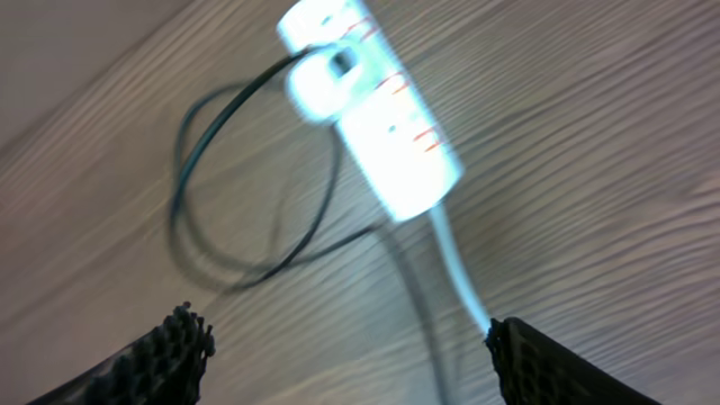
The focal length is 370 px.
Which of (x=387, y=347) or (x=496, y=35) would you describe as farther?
(x=387, y=347)

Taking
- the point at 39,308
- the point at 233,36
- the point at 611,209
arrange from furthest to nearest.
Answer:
the point at 39,308
the point at 233,36
the point at 611,209

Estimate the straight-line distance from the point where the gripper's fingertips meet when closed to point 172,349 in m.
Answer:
0.043

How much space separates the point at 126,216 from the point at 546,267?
16.12 inches

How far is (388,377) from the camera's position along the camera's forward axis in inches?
13.14

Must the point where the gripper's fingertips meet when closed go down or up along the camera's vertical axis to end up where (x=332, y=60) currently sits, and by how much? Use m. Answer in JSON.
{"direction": "up", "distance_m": 0.140}

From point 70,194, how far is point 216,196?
0.175 metres

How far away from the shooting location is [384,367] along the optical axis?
0.334m

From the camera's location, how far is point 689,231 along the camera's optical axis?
0.287 meters

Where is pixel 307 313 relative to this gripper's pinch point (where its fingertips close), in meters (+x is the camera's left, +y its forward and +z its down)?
(0.046, 0.251, 0.072)

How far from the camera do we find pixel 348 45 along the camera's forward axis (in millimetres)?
275

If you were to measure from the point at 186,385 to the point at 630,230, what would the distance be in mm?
337

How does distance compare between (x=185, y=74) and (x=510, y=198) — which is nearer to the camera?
(x=510, y=198)

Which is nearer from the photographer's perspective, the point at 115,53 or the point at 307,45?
the point at 307,45

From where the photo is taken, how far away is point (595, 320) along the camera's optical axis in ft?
0.988

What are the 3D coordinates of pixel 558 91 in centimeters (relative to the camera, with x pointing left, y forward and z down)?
(-16.8, 30.1, -9.0)

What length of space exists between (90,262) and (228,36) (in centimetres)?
28.1

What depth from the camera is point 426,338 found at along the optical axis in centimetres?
32.7

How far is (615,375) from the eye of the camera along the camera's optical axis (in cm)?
29.9

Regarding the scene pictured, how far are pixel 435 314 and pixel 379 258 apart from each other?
0.230ft

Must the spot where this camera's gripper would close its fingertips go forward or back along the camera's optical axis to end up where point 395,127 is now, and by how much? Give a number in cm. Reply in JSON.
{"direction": "forward", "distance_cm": 20.6}

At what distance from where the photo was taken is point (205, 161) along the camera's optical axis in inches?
14.22

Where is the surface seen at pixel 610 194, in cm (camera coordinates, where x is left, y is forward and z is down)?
(-20.7, 29.6, -0.5)

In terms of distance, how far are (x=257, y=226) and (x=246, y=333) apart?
4.19 inches

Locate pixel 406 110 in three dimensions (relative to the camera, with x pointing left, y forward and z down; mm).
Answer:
(-41, 300, -74)

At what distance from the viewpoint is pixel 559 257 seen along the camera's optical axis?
0.305 m

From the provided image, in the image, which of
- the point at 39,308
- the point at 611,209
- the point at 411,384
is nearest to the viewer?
the point at 611,209
